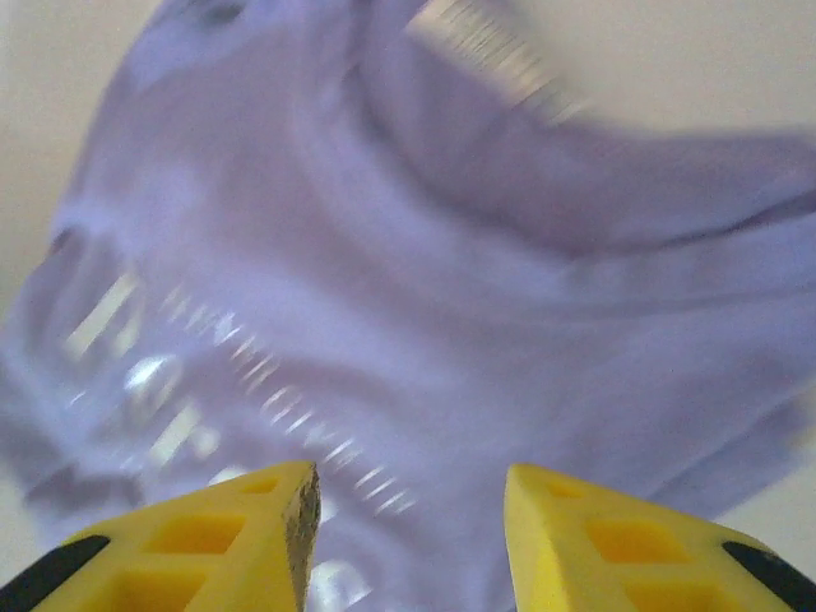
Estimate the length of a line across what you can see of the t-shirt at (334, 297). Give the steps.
Real size ~ 30.1 cm
Edges: (54, 225), (802, 419)
Apparent size = sqrt((802 - 54)**2 + (419 - 225)**2) = 773 px
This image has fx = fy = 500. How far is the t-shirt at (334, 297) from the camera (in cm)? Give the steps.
Distance from the camera = focal length * real size / apparent size = 500 * 30.1 / 773 = 19.5 cm
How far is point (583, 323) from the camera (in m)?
0.154
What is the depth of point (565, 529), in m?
0.067
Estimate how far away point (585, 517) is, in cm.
7.1
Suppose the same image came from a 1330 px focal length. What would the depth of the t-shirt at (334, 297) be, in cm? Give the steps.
Distance from the camera = focal length * real size / apparent size = 1330 * 30.1 / 773 = 51.8 cm
